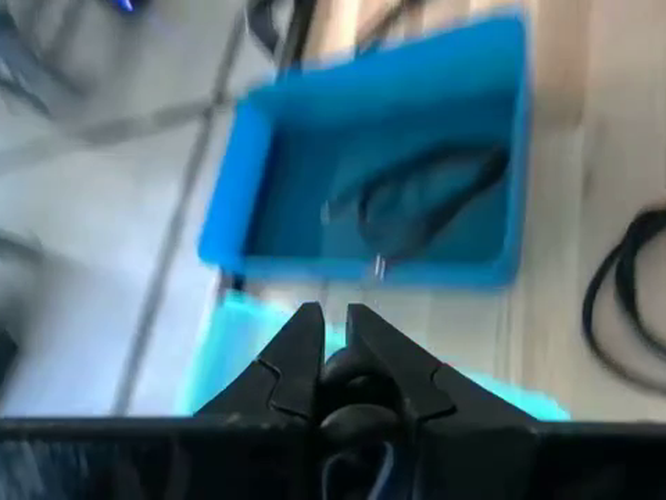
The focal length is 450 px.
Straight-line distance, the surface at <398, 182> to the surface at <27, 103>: 398cm.
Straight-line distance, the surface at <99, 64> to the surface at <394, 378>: 378cm.
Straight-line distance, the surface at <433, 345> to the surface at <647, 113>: 20cm.
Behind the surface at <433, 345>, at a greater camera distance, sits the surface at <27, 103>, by 300cm.
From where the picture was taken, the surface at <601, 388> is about 27cm away.
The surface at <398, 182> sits 38cm from the camera.
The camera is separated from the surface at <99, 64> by 315cm.
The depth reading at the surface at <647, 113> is 31cm.
